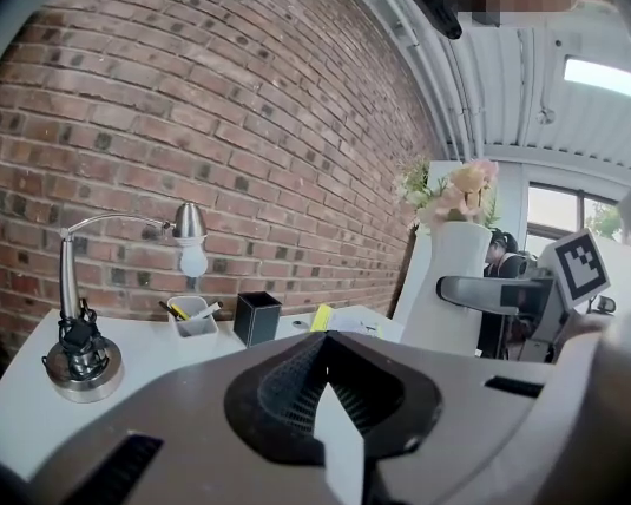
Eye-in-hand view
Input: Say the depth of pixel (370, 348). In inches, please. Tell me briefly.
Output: Relative to the camera, pixel (370, 348) sits at a depth of 3.4 inches.
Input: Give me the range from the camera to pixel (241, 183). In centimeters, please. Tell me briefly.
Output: The z-distance from the camera to pixel (241, 183) is 44.9 centimeters.
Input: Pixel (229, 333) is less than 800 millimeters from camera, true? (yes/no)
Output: yes
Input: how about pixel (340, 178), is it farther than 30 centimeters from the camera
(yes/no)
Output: yes
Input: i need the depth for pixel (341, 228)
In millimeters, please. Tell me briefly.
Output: From the viewpoint of this photo, pixel (341, 228) is 762 millimeters away.
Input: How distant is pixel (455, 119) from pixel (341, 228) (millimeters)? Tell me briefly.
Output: A string stretched from pixel (341, 228) to pixel (455, 119) would measure 1855 millimeters.
